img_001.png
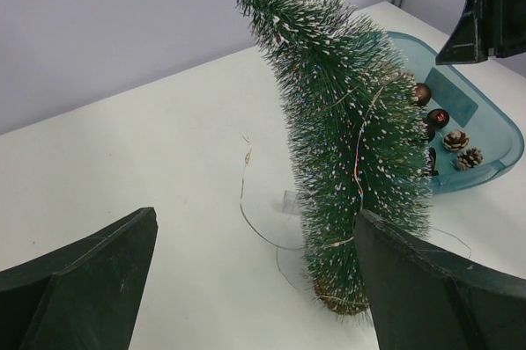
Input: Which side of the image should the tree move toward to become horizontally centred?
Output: left
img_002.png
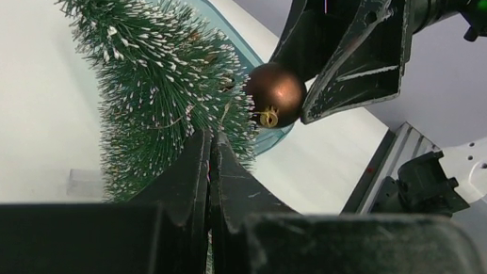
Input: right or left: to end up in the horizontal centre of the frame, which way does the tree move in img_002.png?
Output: right
